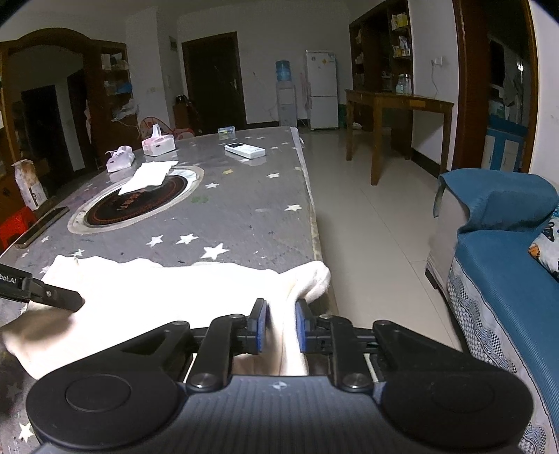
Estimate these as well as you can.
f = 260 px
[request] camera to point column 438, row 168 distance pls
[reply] It's about 80.4 inches away.
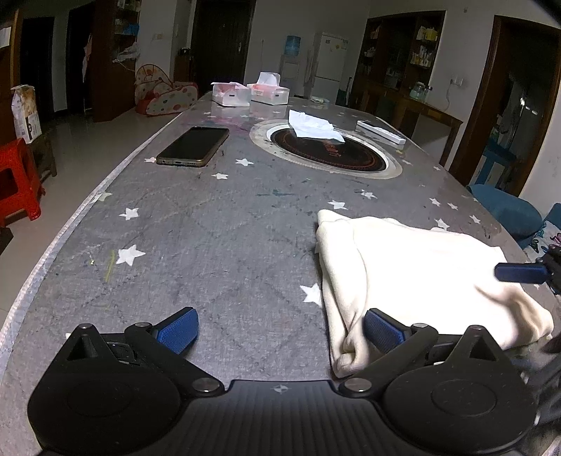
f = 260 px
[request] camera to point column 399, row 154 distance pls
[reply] It's about 21.2 inches away.
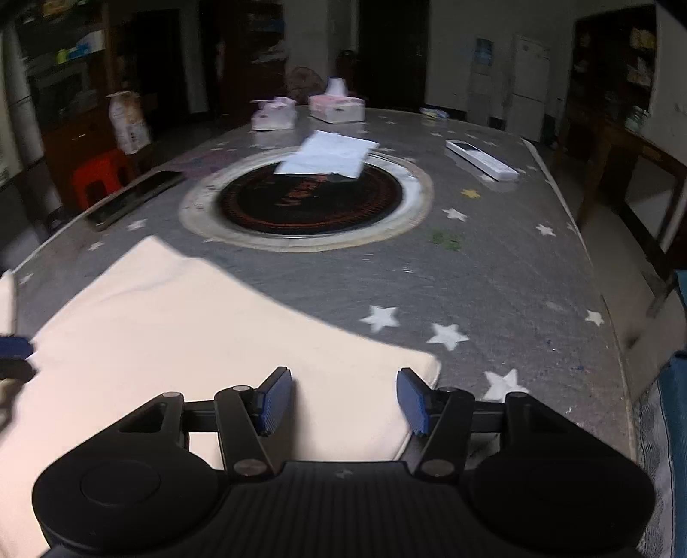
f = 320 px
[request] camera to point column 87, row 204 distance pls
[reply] It's about 53.6 inches away.
